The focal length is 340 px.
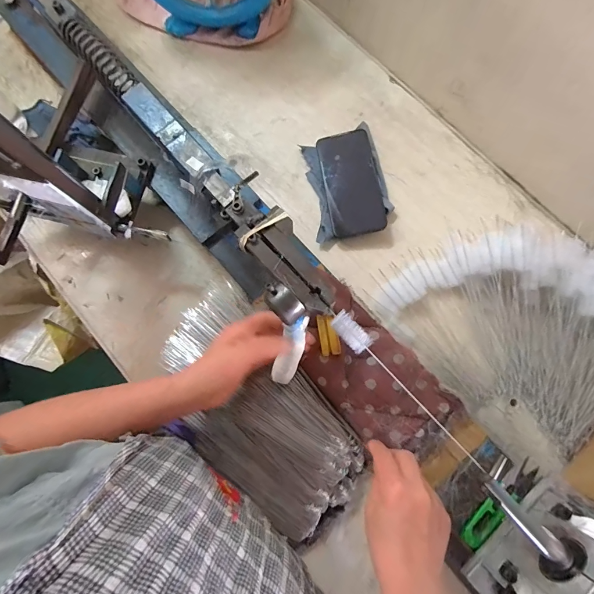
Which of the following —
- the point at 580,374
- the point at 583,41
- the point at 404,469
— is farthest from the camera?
the point at 580,374

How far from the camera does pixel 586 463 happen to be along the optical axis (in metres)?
0.410

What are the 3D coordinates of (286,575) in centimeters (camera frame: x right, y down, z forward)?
(-0.8, 22.6, 27.8)

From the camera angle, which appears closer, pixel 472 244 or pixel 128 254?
pixel 472 244

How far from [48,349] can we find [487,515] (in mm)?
719

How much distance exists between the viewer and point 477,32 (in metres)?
0.424

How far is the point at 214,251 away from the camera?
0.462 metres

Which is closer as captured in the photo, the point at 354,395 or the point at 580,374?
the point at 354,395

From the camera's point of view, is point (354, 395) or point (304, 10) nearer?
point (354, 395)

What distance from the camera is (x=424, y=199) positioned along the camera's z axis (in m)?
0.525

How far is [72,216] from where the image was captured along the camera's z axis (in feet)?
1.262

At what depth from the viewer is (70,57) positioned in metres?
0.599

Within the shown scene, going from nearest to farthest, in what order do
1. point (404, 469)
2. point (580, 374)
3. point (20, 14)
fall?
point (404, 469)
point (580, 374)
point (20, 14)

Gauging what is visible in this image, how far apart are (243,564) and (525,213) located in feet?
1.832

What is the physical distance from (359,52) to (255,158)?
0.257 meters

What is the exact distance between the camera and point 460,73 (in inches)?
18.72

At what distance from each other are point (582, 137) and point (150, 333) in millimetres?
618

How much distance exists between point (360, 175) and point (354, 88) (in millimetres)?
179

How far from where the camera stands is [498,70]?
44.2cm

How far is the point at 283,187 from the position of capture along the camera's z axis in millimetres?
535

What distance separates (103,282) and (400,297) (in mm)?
424

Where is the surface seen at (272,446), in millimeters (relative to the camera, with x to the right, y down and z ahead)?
(-30, 183, 421)

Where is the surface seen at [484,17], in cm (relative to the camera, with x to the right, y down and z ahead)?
(22.2, -33.1, 40.5)
